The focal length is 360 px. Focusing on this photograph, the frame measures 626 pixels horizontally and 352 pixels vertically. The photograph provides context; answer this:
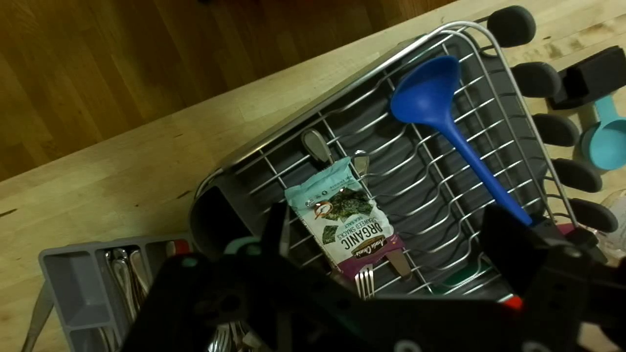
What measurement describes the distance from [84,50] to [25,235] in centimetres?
114.6

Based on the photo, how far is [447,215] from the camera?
19.47 inches

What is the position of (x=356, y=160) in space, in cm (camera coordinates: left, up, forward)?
(-5.4, 2.2, 47.1)

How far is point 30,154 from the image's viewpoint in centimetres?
146.7

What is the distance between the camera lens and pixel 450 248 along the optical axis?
0.507 m

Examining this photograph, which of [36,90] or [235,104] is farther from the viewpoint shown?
[36,90]

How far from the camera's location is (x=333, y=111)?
43.6cm

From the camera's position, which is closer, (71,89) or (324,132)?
(324,132)

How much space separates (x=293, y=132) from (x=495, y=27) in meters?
0.245

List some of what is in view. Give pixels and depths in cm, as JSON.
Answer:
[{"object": "floor", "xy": [98, 64], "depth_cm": 139.8}, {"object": "blue ladle", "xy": [426, 92], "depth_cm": 41.9}, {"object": "snack packet", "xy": [345, 218], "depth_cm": 41.7}]

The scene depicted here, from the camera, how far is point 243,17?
1.374 meters

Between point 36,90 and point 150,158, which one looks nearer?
point 150,158

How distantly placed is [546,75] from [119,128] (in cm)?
151.3

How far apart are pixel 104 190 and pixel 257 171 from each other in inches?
8.89

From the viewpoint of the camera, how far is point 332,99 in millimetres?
402

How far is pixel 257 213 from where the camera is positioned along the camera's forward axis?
0.455 meters

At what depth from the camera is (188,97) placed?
1438mm

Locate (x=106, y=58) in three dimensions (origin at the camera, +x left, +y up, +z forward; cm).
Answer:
(81.1, 46.3, 139.4)
